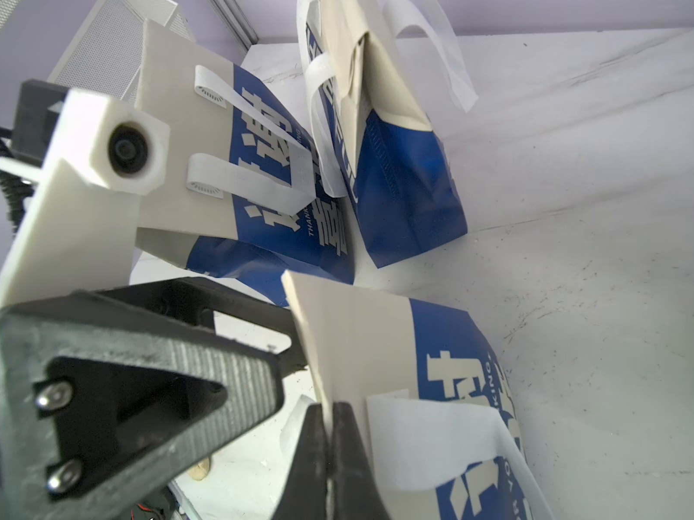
Question: For this image, determine the depth of the surface at <227, 233>. Report lengths in cm.
Answer: Its depth is about 21.5 cm.

Question: For this image, determine the depth of the surface at <379, 142>. Report lengths in cm.
Answer: Its depth is about 21.8 cm.

Question: For this image, determine the depth of the surface at <575, 502>. Report lengths in cm.
Answer: Its depth is about 25.7 cm.

Question: For this image, determine the depth of the surface at <234, 373>. Report lengths in cm.
Answer: Its depth is about 7.9 cm.

